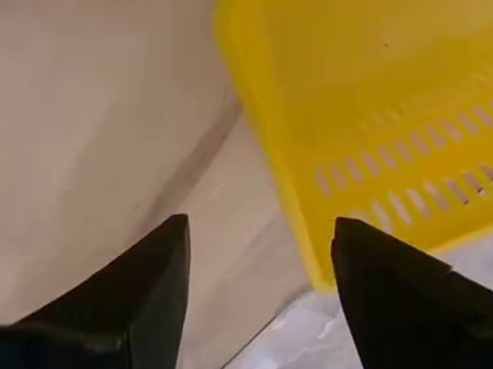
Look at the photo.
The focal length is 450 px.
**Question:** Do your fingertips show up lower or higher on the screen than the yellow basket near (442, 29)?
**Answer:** lower

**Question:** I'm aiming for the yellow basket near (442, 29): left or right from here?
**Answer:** right

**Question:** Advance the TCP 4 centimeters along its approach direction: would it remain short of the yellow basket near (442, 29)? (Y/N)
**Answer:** Y

